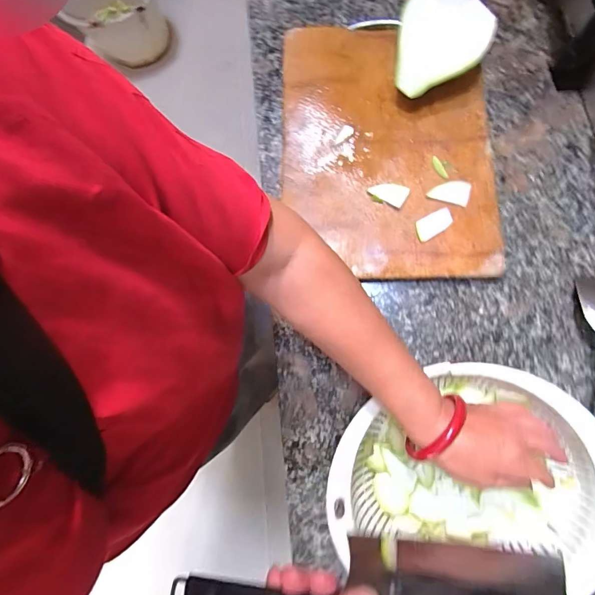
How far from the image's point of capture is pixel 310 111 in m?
0.546

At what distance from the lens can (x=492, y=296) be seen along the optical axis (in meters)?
0.498

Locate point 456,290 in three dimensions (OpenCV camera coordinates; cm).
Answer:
(21.7, -1.0, 50.8)

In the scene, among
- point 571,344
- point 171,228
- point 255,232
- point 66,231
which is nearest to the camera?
point 66,231

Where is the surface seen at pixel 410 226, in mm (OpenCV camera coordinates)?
(156, -97, 507)

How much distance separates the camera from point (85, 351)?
22.3 centimetres

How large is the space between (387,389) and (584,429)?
21.0 centimetres

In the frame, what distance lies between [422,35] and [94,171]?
0.475 m

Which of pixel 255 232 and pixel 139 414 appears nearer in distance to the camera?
pixel 139 414

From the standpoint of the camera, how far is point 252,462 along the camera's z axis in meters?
1.099

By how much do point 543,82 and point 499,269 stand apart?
12.06 inches

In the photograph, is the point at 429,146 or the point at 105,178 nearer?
the point at 105,178

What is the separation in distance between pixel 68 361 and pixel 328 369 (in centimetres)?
34.8

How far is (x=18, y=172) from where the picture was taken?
0.570ft

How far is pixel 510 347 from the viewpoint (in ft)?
1.615

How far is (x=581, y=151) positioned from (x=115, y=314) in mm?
610

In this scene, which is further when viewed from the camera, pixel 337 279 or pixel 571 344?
pixel 571 344

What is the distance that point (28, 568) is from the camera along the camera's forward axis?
0.232 meters

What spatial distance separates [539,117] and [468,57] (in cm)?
15.1

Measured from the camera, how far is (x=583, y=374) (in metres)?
0.471

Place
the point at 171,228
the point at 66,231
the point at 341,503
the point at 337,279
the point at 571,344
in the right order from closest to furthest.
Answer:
the point at 66,231 < the point at 171,228 < the point at 337,279 < the point at 341,503 < the point at 571,344

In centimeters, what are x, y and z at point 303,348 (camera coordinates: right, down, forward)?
(1.3, 6.3, 53.4)

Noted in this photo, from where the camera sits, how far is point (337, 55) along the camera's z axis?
540 mm
